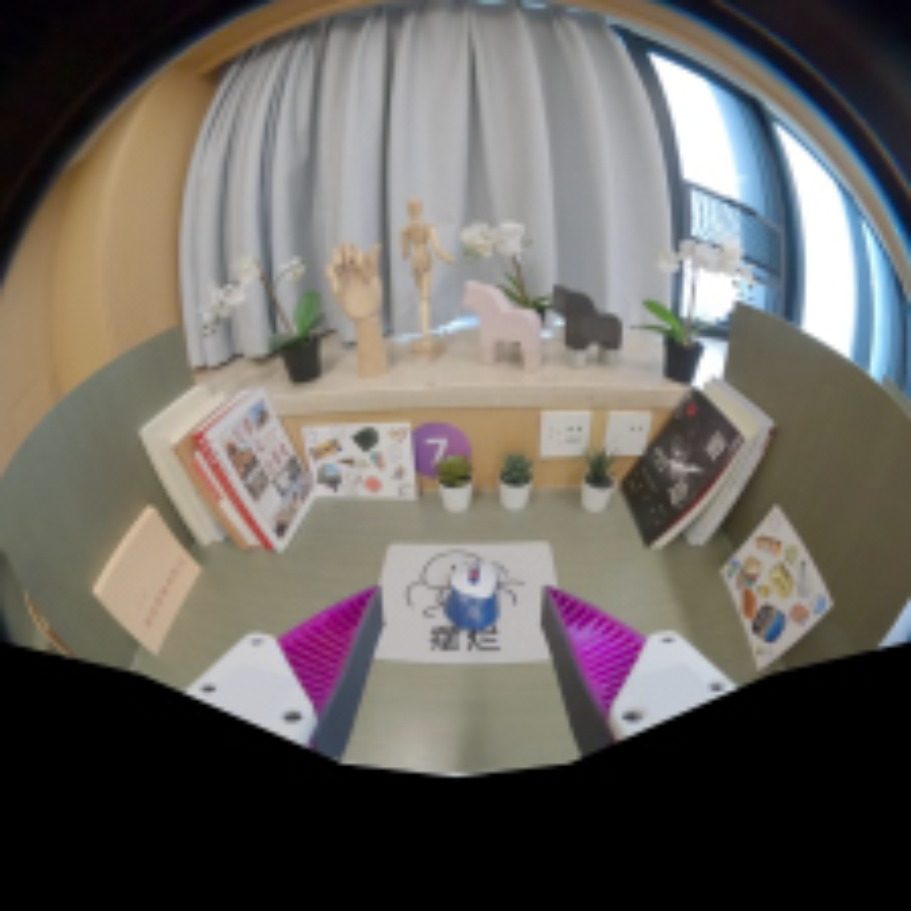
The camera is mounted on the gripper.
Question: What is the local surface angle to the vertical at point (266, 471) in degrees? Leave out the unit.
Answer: 13

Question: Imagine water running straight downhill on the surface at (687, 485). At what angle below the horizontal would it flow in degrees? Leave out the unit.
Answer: 64

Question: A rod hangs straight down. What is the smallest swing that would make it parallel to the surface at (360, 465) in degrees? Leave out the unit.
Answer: 9

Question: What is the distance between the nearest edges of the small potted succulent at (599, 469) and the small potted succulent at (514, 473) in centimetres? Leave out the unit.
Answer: 9

